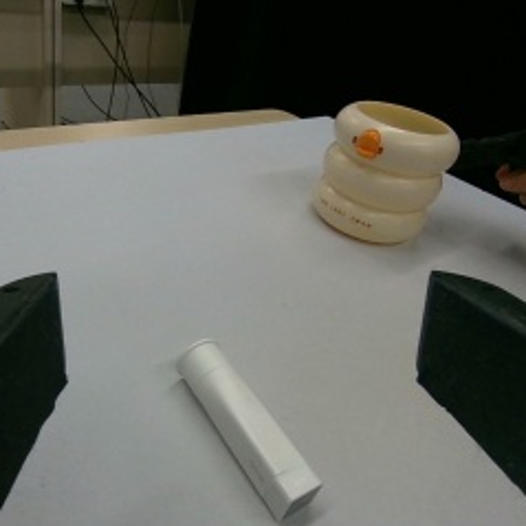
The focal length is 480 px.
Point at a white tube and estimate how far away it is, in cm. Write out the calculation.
Pixel: (245, 428)
Edge pixels: (225, 442), (268, 410)
Apparent size = sqrt((268 - 225)^2 + (442 - 410)^2) = 54 px
Actual size ≈ 2.4 cm
Distance from the camera = focal length * actual size / apparent size = 480 * 2.4 / 54 = 21.3 cm
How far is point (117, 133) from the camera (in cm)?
58.3
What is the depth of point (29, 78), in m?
1.689
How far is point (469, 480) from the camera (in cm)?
23.5
